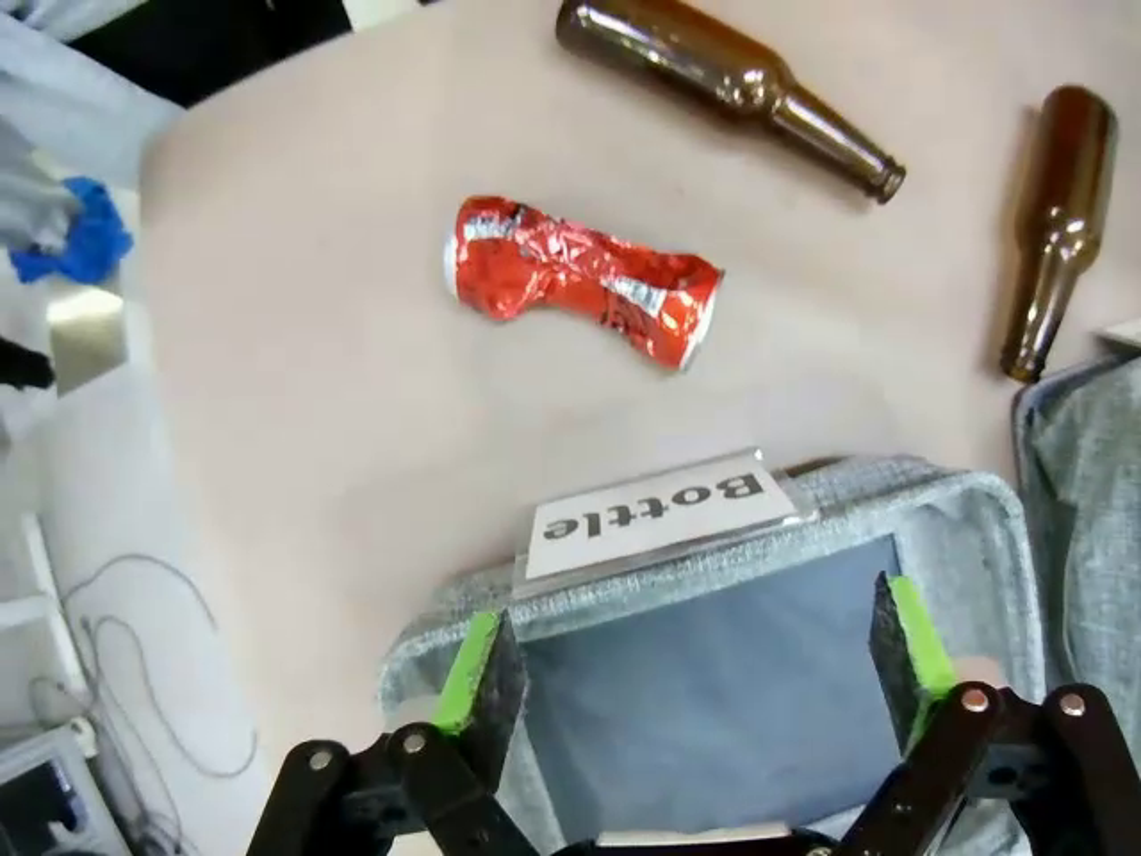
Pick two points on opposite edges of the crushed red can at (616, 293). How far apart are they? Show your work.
True size ≈ 11.9 cm
Endpoints: (447, 243), (709, 321)
Size in the image = √((709 - 447)² + (321 - 243)²) = 273 px
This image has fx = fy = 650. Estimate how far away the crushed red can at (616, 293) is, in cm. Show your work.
Distance = focal length · true size / size in the image = 650 · 11.9 / 273 = 28.3 cm
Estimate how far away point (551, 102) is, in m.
0.32
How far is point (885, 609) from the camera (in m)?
0.12
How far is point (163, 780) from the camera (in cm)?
100.1
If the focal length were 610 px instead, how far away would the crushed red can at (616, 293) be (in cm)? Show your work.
Distance = focal length · true size / size in the image = 610 · 11.9 / 273 = 26.6 cm
